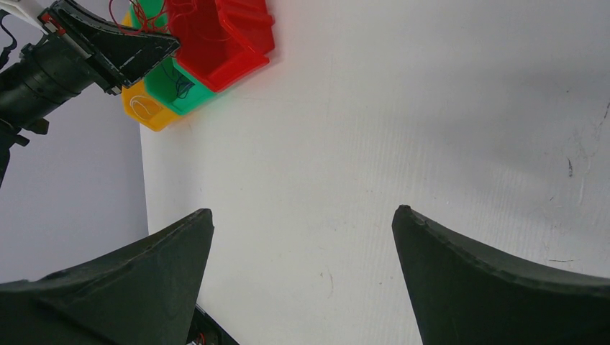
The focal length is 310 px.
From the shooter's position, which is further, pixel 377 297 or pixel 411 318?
pixel 377 297

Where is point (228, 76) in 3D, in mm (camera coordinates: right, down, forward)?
(-100, -129, 403)

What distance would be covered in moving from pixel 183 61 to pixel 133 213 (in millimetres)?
575

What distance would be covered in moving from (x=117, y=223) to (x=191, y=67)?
1.917 feet

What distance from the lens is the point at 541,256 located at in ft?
0.761

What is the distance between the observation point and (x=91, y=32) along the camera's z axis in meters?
0.329

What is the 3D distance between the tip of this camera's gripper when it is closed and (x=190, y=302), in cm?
6.1

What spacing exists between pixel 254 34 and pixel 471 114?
0.830 feet

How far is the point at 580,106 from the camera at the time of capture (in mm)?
205

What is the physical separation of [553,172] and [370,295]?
0.213 m

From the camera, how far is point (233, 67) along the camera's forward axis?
0.385 metres

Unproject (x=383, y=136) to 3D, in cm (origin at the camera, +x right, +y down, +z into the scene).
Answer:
(7.7, -3.8, 30.8)

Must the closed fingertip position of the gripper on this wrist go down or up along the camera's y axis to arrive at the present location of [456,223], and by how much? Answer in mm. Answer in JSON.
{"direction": "down", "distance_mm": 24}

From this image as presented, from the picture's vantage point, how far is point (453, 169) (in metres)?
0.266

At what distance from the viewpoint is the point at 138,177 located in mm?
822

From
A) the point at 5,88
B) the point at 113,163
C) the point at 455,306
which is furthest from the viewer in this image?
the point at 113,163

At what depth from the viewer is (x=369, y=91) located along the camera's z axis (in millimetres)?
310

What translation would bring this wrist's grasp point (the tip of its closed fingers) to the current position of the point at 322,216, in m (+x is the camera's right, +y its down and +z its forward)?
(0.022, 0.033, 0.230)

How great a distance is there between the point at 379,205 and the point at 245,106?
246 millimetres

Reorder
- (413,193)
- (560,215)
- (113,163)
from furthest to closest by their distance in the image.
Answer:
(113,163)
(413,193)
(560,215)

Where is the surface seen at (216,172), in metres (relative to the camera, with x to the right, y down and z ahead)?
(-0.152, -0.004, 0.531)

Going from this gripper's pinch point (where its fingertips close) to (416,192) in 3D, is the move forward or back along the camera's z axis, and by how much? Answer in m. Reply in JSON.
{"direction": "forward", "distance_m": 0.143}

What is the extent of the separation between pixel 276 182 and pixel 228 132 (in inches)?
5.07

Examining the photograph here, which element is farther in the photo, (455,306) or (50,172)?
(50,172)

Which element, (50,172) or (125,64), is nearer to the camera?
(125,64)

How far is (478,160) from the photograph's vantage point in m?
0.252

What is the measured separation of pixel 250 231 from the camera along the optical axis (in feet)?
1.600
